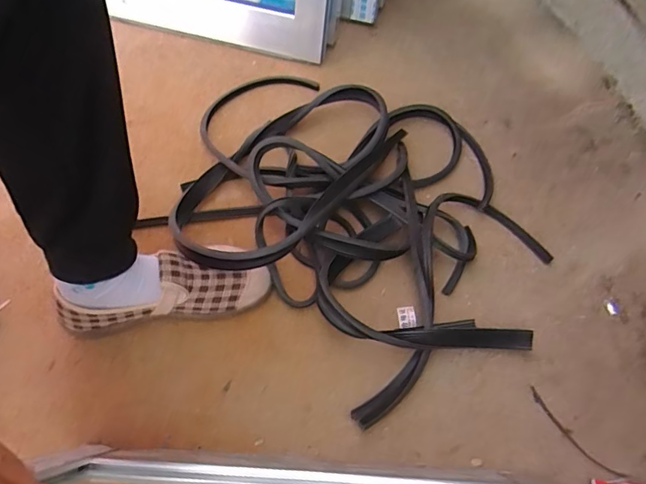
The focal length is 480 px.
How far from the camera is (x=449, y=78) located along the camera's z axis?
31.80 inches

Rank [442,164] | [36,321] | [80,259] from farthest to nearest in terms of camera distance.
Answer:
[442,164]
[36,321]
[80,259]

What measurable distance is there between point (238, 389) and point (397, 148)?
1.338 feet

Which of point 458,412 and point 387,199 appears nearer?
point 458,412

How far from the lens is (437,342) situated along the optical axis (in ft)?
1.844

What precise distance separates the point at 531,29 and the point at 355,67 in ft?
1.203

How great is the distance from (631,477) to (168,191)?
67.2 cm

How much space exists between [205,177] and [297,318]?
24.5 cm

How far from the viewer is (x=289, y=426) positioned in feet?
1.820

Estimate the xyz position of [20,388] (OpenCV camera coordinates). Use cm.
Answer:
(-35.6, 17.2, 56.8)

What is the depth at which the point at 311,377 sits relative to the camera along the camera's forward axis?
582 mm

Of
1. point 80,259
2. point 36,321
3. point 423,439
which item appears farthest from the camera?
point 36,321

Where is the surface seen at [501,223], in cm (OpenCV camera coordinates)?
(24.9, -2.6, 67.4)

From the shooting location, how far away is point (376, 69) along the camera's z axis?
801 mm

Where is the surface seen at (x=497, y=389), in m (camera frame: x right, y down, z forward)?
(0.208, 0.176, 0.575)

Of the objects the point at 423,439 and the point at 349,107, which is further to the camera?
the point at 349,107

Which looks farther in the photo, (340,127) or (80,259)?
(340,127)

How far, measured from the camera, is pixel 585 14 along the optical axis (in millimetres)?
928

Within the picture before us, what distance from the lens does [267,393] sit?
1.877 feet

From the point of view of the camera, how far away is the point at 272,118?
0.760 meters

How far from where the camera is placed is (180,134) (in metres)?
0.746

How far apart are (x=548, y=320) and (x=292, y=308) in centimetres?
32.8

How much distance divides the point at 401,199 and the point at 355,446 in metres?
0.316
